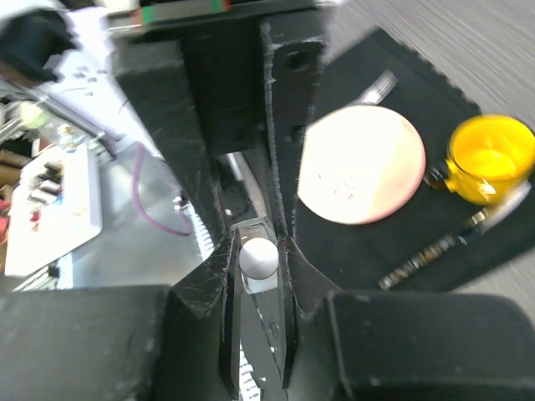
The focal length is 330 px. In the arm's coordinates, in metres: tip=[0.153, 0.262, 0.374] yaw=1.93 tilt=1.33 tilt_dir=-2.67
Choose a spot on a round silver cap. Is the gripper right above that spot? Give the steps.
Round silver cap: pixel (257, 257)
Where the gripper would land: (262, 239)
Offset right in the image ≈ 0.008 m
Offset up in the image ≈ -0.015 m
Image right, in the arm's axes = (cos(yaw), sin(yaw)) = (cos(1.93), sin(1.93)) = (-0.352, 0.936)
Image up, in the arm's axes = (-sin(yaw), cos(yaw)) = (-0.936, -0.352)
Move = offset right × image right + offset up × image up = 0.008 × (-0.352, 0.936) + (-0.015) × (-0.936, -0.352) = (0.011, 0.013) m
Goal = tip + move = (0.153, 0.262) + (0.011, 0.013) = (0.164, 0.275) m
Length of the move = √(0.011² + 0.013²) = 0.017 m
Lined up (within 0.02 m)? 0.017 < 0.02, so yes
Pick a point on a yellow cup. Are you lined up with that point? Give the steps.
Yellow cup: pixel (489, 159)
Where the gripper would land: (262, 239)
Offset right in the image ≈ 0.180 m
Offset up in the image ≈ 0.191 m
Image right, in the arm's axes = (cos(yaw), sin(yaw)) = (cos(1.93), sin(1.93)) = (-0.352, 0.936)
Image up, in the arm's axes = (-sin(yaw), cos(yaw)) = (-0.936, -0.352)
Move = offset right × image right + offset up × image up = 0.180 × (-0.352, 0.936) + 0.191 × (-0.936, -0.352) = (-0.242, 0.101) m
Goal = tip + move = (0.153, 0.262) + (-0.242, 0.101) = (-0.089, 0.363) m
Length of the move = √((-0.242)² + 0.101²) = 0.262 m
Lined up (within 0.02 m)? 0.262 ≥ 0.02, so no
